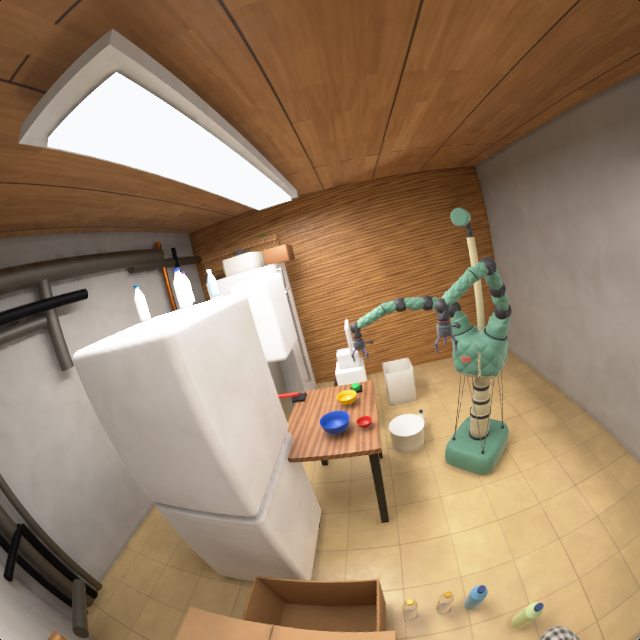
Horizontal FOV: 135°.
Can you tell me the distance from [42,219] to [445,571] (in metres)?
3.46

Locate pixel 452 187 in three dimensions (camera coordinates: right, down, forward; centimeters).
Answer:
(177.8, -177.8, 305.9)

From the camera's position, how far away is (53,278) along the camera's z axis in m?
1.33

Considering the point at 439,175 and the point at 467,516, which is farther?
the point at 439,175

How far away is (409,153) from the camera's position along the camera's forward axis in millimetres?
2298

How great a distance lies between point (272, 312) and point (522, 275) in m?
2.87

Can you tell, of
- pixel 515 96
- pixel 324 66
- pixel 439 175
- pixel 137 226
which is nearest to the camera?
pixel 324 66

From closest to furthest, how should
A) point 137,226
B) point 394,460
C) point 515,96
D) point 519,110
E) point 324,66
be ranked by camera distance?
1. point 324,66
2. point 515,96
3. point 519,110
4. point 394,460
5. point 137,226

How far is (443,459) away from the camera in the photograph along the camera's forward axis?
1.92 metres

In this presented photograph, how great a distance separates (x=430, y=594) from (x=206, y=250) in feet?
14.44

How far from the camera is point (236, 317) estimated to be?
1179 mm

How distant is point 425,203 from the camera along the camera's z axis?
316.9 cm

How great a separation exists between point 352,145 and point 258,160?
93.5 centimetres

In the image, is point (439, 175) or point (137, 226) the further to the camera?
point (439, 175)

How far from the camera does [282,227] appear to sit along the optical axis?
3464 mm

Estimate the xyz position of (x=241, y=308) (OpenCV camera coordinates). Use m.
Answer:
(-0.370, -0.054, 1.248)

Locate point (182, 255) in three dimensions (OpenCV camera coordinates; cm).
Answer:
(-192.6, -90.4, 341.2)

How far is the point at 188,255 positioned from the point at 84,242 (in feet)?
5.99

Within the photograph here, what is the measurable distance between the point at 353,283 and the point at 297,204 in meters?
1.29

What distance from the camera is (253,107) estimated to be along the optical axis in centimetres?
107.6

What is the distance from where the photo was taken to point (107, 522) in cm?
130.4

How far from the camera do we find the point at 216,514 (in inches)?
37.43

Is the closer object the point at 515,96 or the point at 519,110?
the point at 515,96
